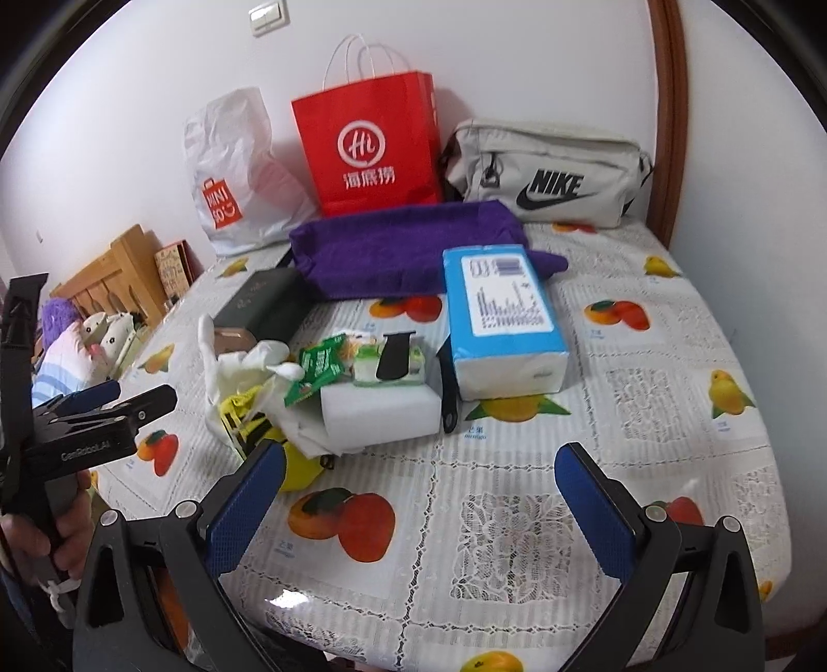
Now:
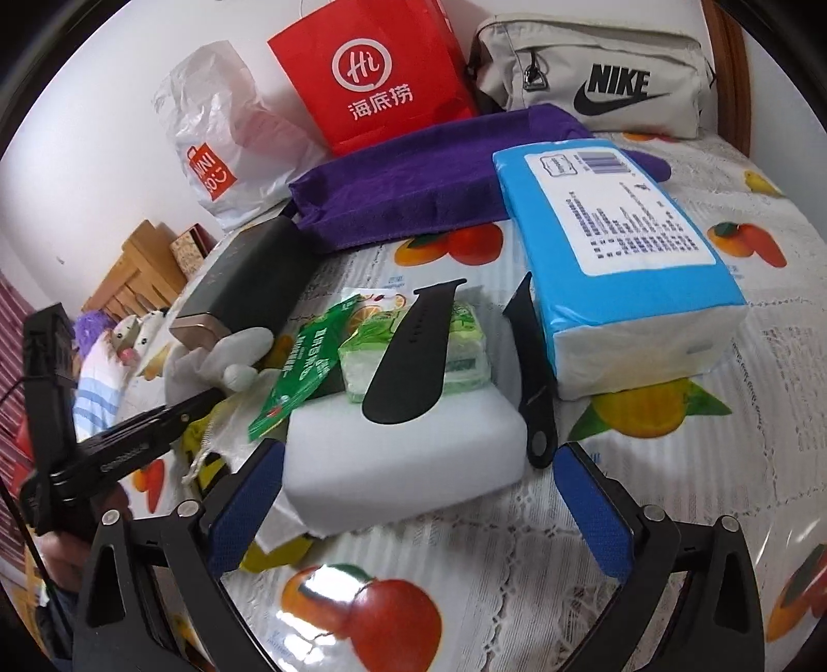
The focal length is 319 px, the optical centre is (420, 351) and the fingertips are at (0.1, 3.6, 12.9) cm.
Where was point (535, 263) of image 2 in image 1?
[452, 326]
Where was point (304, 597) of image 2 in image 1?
[305, 514]
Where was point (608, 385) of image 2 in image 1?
[489, 393]
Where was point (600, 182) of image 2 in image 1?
[501, 282]
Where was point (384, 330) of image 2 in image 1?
[374, 352]
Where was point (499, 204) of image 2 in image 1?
[442, 284]
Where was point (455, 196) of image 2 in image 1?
[415, 275]
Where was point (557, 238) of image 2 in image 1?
[465, 315]
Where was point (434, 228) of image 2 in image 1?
[398, 294]
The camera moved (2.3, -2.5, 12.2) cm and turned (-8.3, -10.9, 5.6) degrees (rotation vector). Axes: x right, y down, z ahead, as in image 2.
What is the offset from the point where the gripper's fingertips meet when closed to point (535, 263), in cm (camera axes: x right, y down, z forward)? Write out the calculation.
In image 1: (452, 326)
Lens distortion: too large to triangulate
Depth by eye ≈ 11.4 cm
Right of the camera ≈ 4.5 cm
Down from the camera ≈ -3.4 cm
From the fingertips = (right, down, depth) - fingertips = (4.5, -3.4, 11.4) - (0.1, 3.6, 12.9) = (4.4, -7.0, -1.5) cm
Would closing now pinch that exact spot? no
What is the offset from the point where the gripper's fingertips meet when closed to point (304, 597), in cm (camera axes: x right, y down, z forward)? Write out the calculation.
In image 1: (305, 514)
Lens distortion: too large to triangulate
Depth by eye ≈ 11.5 cm
Right of the camera ≈ -5.8 cm
Down from the camera ≈ 12.2 cm
From the fingertips = (right, down, depth) - fingertips = (-5.8, 12.2, 11.5) - (0.1, 3.6, 12.9) = (-5.9, 8.6, -1.4) cm
Would closing now pinch that exact spot? no
